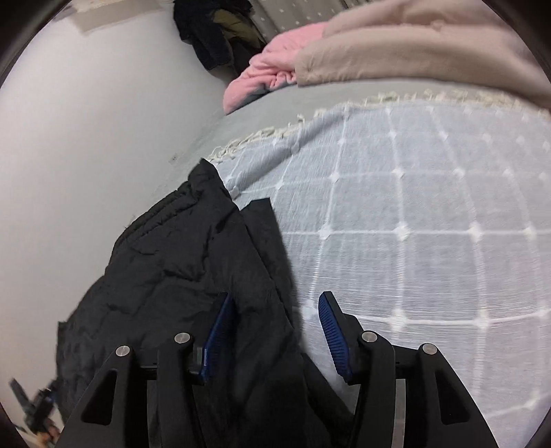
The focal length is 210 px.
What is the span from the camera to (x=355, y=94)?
294 millimetres

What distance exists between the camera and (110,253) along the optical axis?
0.786 metres

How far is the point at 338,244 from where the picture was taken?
0.161 meters

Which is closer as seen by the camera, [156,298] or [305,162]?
[156,298]

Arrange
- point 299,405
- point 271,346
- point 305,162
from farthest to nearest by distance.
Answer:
point 305,162, point 271,346, point 299,405

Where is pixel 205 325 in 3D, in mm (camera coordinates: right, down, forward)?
(-30, 36, 83)

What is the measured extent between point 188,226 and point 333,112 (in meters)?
0.261

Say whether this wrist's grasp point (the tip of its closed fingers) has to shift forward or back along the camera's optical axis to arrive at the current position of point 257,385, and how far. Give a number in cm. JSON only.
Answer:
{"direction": "back", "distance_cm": 3.1}

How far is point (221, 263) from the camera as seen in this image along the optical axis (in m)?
0.154

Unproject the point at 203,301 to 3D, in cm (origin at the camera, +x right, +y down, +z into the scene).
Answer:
(-5.8, 4.9, 15.7)

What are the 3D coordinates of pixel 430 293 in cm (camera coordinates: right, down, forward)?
(10.1, 3.5, 10.8)

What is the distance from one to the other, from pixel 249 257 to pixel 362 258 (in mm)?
83

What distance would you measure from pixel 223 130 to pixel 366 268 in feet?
1.653

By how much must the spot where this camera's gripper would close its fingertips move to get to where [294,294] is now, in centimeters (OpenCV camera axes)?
(1.3, 0.4, 2.7)

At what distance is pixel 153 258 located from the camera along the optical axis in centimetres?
19.6

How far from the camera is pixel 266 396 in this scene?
9.3 centimetres

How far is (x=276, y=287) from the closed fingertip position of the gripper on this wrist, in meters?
0.007

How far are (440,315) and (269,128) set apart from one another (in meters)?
0.364

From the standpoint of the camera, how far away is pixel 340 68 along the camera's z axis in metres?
0.350

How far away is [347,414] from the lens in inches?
3.26

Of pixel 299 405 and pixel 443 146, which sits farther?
pixel 443 146

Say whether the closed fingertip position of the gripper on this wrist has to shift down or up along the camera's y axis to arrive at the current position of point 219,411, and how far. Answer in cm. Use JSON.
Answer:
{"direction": "down", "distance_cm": 6.1}

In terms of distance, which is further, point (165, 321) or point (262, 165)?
point (262, 165)

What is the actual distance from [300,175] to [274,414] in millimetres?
222

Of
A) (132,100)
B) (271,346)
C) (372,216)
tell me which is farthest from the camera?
(132,100)

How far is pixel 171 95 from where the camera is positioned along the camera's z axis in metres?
1.026

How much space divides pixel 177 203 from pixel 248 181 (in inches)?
3.85
